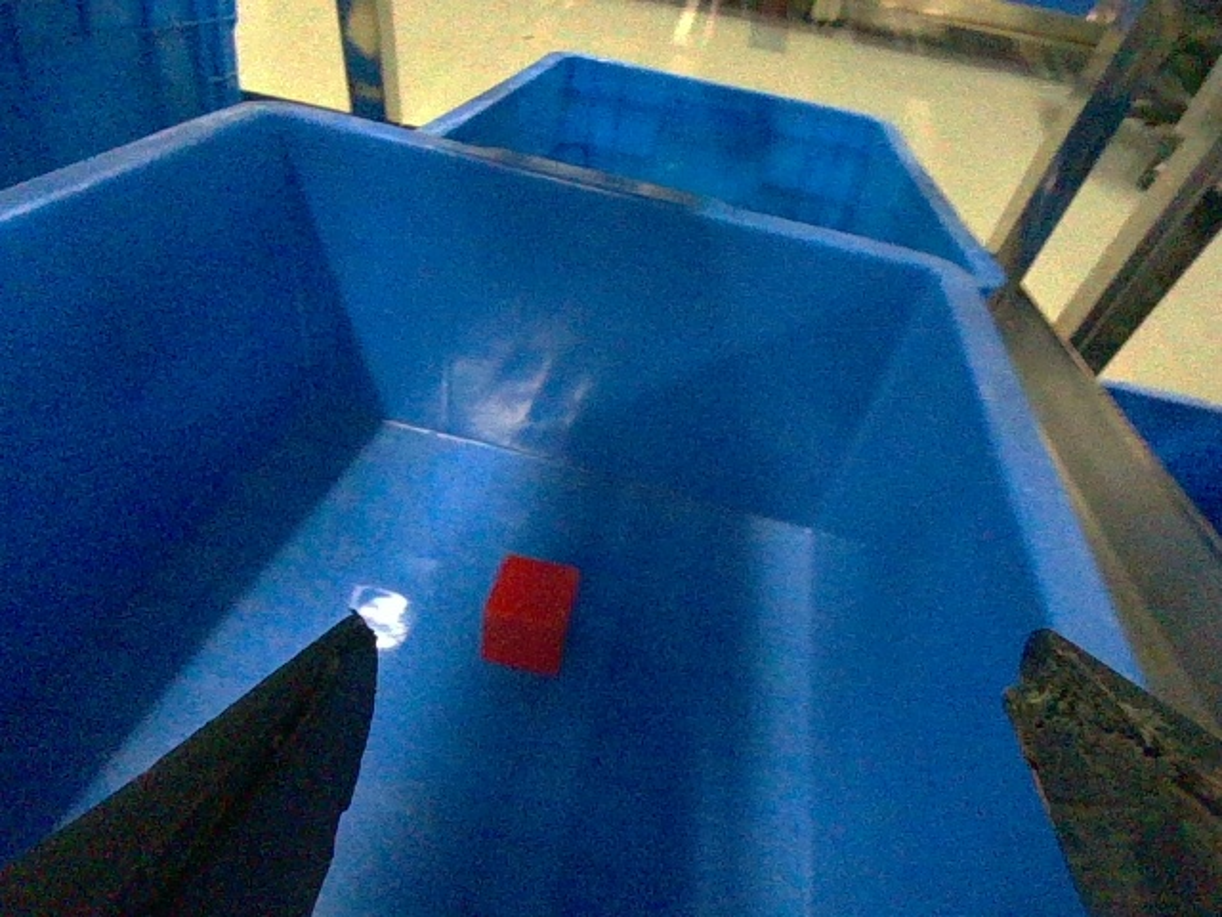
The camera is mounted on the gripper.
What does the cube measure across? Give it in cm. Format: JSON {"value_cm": 3.5}
